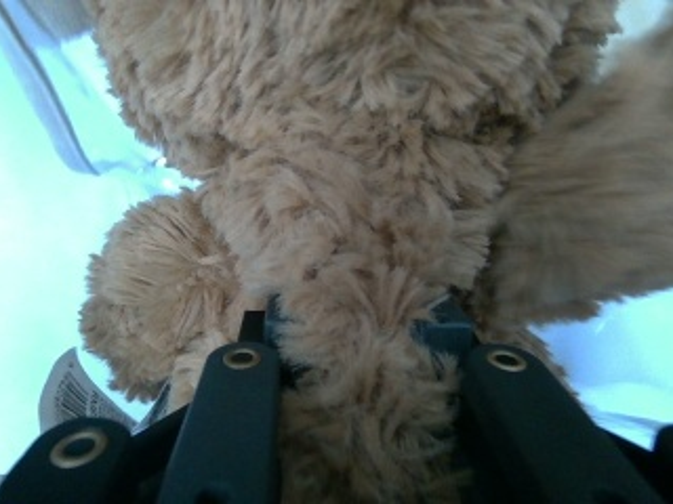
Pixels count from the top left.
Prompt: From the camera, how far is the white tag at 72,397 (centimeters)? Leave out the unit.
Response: 26.2

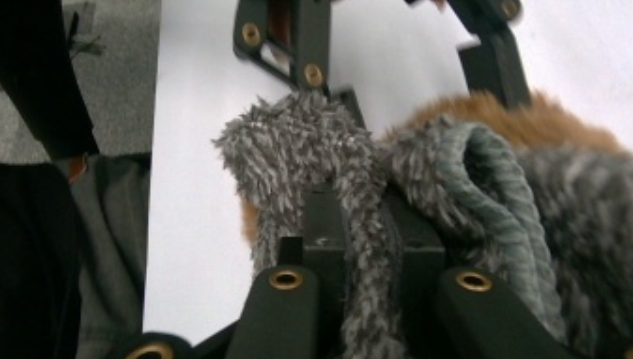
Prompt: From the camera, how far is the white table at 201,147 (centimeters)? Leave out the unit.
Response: 23.3

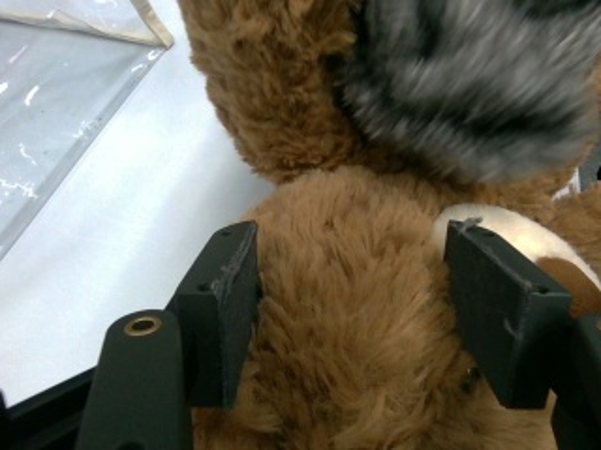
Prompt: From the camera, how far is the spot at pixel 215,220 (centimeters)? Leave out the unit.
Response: 22.9

